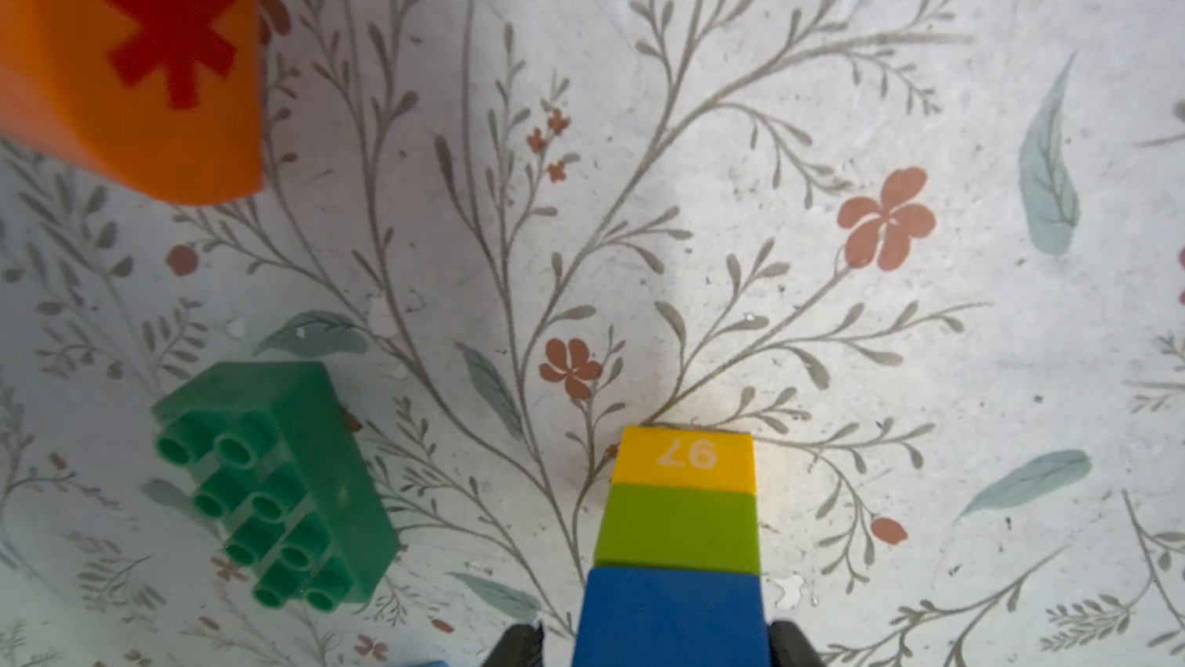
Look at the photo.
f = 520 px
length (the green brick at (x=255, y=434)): 0.066 m
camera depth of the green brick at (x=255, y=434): 0.114 m
